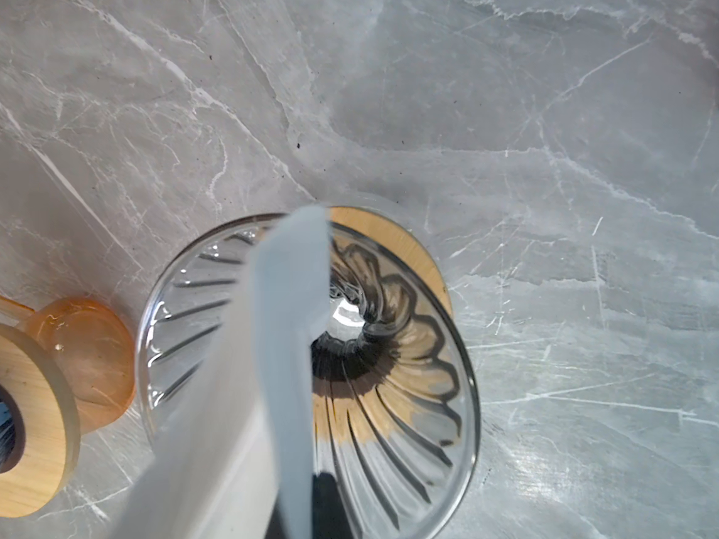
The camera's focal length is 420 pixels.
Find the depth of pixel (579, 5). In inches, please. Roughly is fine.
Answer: 10 inches
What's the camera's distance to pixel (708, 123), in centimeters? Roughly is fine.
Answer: 27 centimeters
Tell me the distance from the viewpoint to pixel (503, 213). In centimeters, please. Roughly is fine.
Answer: 29 centimeters
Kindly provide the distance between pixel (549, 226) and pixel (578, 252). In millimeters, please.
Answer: 24 millimeters
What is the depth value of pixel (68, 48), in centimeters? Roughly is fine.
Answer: 30 centimeters
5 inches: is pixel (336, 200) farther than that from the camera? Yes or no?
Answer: yes
